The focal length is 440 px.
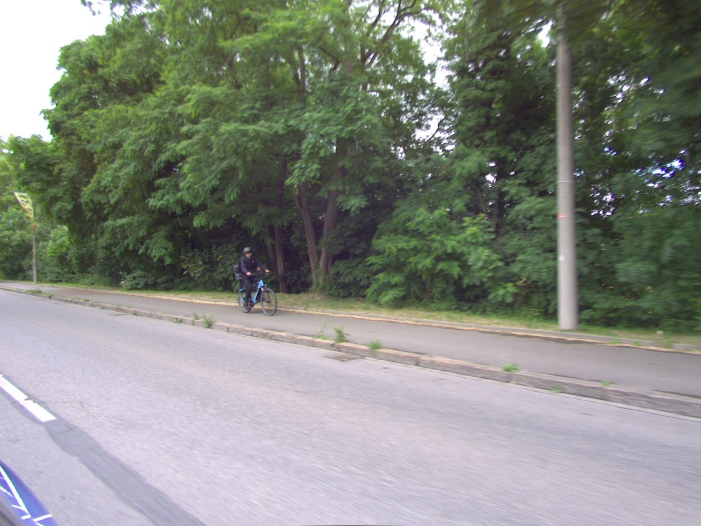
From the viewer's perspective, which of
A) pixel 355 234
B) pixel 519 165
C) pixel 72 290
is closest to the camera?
pixel 519 165

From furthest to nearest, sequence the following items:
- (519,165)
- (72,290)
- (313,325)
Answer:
(72,290), (519,165), (313,325)

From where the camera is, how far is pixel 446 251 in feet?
33.3

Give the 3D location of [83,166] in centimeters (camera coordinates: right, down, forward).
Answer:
(-1448, -509, 2387)

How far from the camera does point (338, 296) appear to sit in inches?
549

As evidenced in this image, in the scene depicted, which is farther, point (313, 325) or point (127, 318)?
point (127, 318)

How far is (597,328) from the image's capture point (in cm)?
797

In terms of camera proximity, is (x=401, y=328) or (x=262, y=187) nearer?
(x=401, y=328)

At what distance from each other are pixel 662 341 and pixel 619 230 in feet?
6.39

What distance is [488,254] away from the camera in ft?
30.3

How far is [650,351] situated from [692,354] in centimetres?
50

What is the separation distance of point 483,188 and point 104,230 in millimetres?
21819

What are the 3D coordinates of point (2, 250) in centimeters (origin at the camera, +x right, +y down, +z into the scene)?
(-3770, -132, 4774)

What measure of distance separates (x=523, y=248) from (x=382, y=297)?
3548 millimetres

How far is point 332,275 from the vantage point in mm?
13236

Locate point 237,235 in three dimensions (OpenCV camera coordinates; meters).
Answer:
(-5.78, -1.38, 22.46)

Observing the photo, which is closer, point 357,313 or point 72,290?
point 357,313

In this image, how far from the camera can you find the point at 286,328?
977cm

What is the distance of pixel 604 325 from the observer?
28.8ft

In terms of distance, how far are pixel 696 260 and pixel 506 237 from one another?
3987 millimetres

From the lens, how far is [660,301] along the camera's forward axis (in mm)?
7257

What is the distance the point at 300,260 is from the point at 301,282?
57.4 inches

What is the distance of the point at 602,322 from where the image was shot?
859 cm
